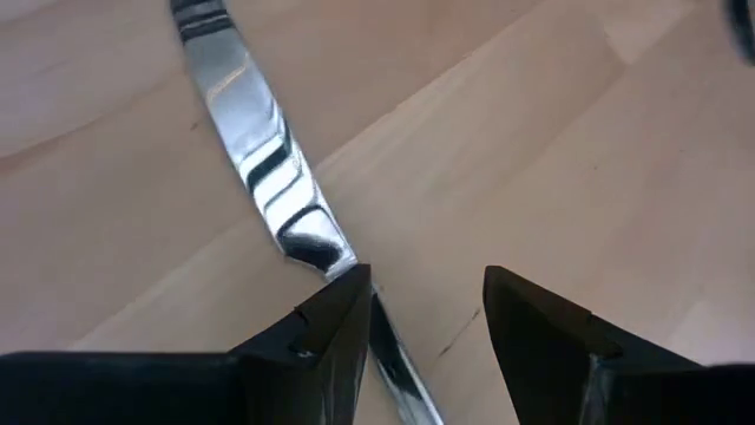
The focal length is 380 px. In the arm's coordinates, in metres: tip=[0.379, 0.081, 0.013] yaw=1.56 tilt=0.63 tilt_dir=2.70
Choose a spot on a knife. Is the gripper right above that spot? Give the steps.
Knife: pixel (262, 165)
Going straight down, the gripper lands at: (398, 285)
Gap right in the picture: about -0.044 m
Gap up in the picture: about 0.036 m
Picture right, in the arm's axes = (cos(yaw), sin(yaw)) = (cos(1.56), sin(1.56)) = (0.011, 1.000)
Picture up, in the arm's axes = (-sin(yaw), cos(yaw)) = (-1.000, 0.011)
Move = gap right * picture right + gap up * picture up = -0.044 * (0.011, 1.000) + 0.036 * (-1.000, 0.011) = (-0.036, -0.044) m
Goal = tip + move = (0.379, 0.081) + (-0.036, -0.044) = (0.343, 0.037) m
Distance to move = sqrt((-0.036)^2 + (-0.044)^2) = 0.057 m
Lined up (within 0.02 m)? 0.057 >= 0.02, so no
